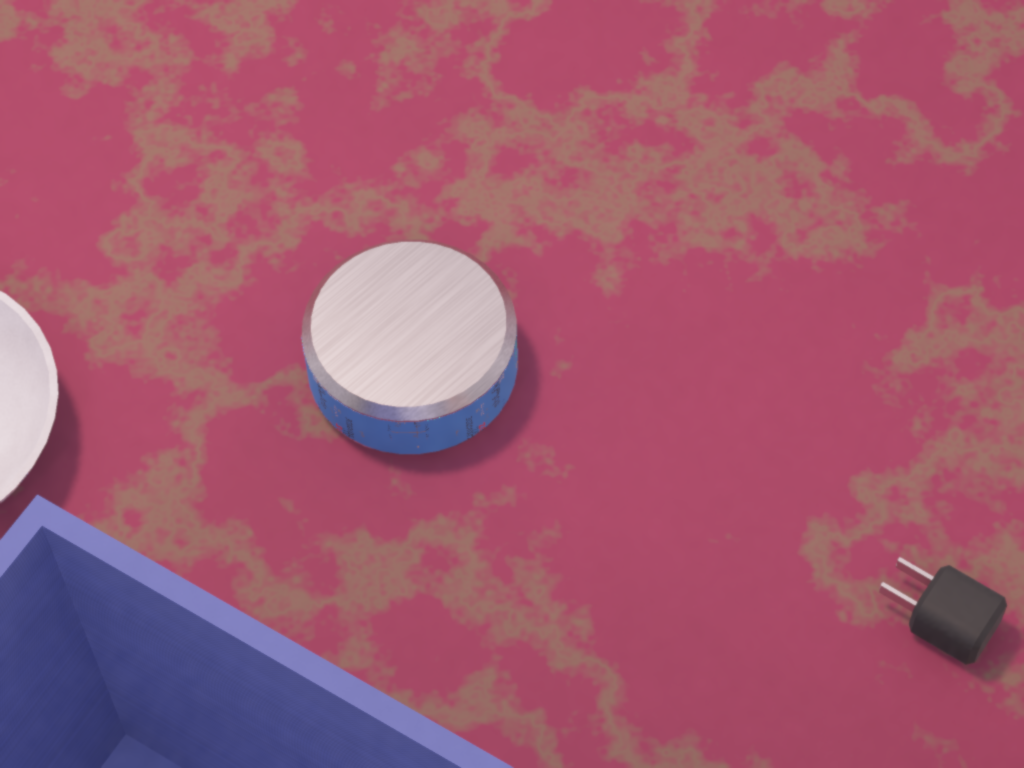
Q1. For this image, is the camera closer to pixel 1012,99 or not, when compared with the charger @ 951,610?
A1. nope

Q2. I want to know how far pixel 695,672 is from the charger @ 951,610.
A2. approximately 9.8 cm

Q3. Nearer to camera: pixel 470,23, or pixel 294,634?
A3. pixel 294,634

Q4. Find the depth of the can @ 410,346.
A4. approximately 90.9 cm

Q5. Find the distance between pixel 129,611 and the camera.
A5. approximately 73.8 cm

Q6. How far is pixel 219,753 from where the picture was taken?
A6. approximately 81.0 cm

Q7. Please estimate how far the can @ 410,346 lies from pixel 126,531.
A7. approximately 13.2 cm

